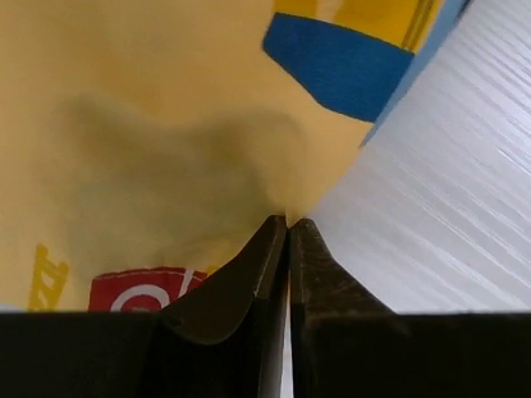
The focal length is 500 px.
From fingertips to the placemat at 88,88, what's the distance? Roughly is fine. Looks like 7 cm.
